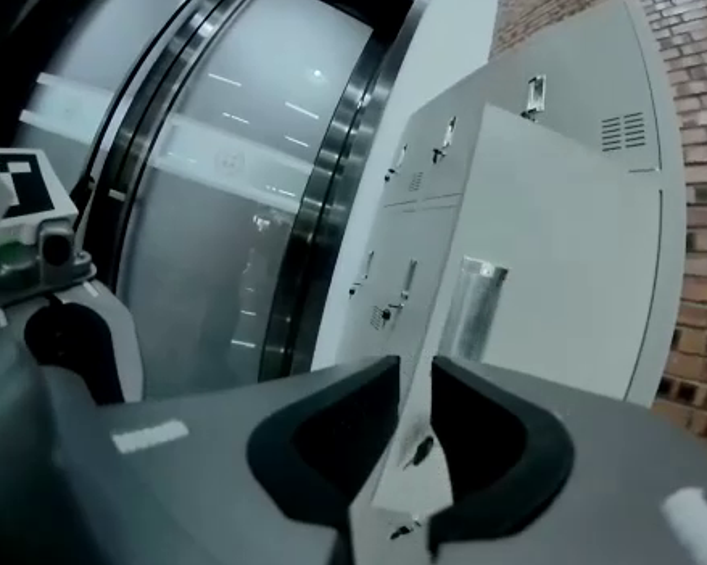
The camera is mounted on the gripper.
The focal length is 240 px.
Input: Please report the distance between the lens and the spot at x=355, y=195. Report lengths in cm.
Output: approximately 91.2 cm
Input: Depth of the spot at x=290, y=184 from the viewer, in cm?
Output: approximately 104.3 cm
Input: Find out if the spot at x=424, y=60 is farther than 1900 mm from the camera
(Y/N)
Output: N
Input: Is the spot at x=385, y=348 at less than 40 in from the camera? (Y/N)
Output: Y
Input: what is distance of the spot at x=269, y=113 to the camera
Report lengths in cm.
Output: approximately 95.4 cm
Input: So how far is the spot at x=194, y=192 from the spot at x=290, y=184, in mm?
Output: approximately 426 mm
